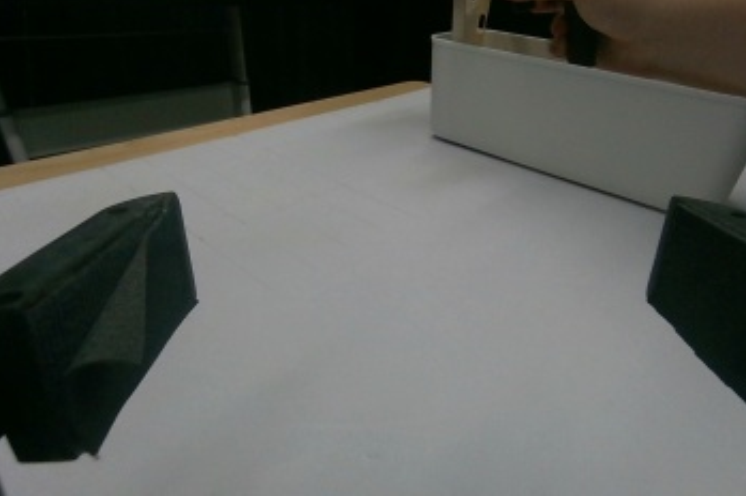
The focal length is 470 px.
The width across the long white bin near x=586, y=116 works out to 0.089 m.
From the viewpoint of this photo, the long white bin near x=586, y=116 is 0.363 m away.
